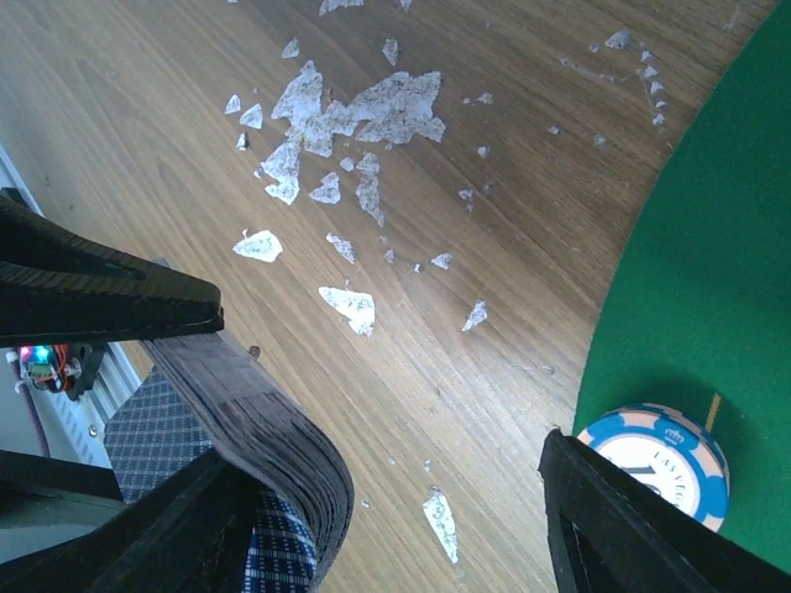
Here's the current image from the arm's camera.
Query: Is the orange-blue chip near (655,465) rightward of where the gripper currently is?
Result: Yes
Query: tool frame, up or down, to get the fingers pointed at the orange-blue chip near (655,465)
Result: Down
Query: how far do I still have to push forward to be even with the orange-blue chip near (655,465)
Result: 2.6 cm
